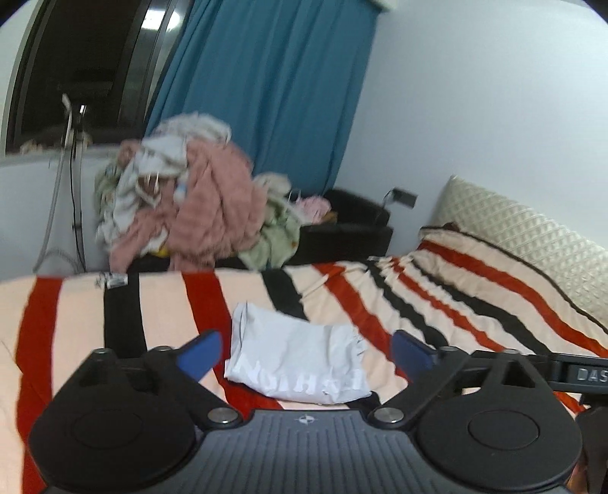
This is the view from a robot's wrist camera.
Prompt: Any idea how far the striped bedspread at (436,304) is from the quilted cream pillow at (532,243)? [inches]
Response: 26.3

Prompt: For the folded white shirt at (300,360) and the black box at (350,227), which is farther from the camera?
Response: black box

Prompt: Report the depth value at the striped bedspread at (436,304). [inches]
Response: 37.4

Prompt: I want the depth gap: how far behind the spot at pixel (303,300) is the quilted cream pillow at (532,243)? [inches]
Response: 10.8

Prompt: ok so the spot at pixel (311,200) and the spot at pixel (269,240), which one is further away from the camera in this shot
Response: spot at pixel (311,200)

